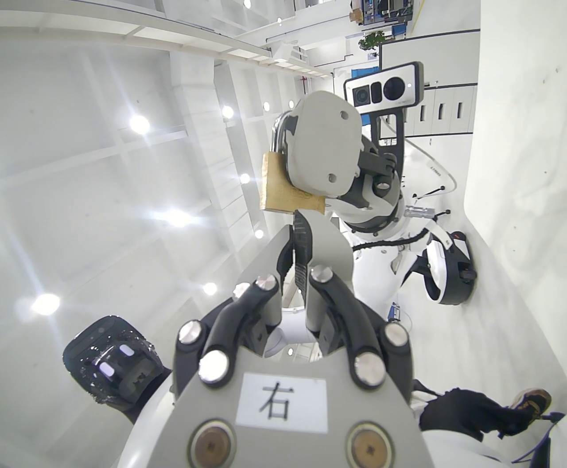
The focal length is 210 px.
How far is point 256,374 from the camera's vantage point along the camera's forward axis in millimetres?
62

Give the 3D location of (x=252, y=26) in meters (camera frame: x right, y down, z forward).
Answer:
(-0.945, -4.923, 5.161)

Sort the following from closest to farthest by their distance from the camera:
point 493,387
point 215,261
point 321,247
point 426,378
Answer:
point 321,247 < point 493,387 < point 426,378 < point 215,261

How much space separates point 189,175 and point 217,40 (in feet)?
7.45

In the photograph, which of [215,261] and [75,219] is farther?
[215,261]

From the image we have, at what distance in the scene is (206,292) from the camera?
4.06m

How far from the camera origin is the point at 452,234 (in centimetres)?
180.5

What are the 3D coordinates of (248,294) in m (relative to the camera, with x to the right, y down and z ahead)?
(-0.017, 0.029, 0.087)

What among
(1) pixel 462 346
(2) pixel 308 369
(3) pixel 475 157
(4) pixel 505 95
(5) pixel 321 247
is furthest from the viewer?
(1) pixel 462 346

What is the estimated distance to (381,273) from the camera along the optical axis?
1.141ft

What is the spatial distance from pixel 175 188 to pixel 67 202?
1.45m

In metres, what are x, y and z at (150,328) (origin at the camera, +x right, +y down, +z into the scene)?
(-2.177, 1.652, 3.206)

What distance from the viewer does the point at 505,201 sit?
1.090ft

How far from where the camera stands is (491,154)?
0.38 meters

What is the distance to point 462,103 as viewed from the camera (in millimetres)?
1716

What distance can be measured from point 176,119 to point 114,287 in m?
2.78

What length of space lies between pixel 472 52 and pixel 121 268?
175.88 inches

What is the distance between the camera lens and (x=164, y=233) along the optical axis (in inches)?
133.06

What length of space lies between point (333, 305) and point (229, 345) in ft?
0.13

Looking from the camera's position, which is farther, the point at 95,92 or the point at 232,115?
the point at 232,115

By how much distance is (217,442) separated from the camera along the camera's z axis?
0.160ft

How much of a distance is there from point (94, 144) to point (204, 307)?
3165 mm
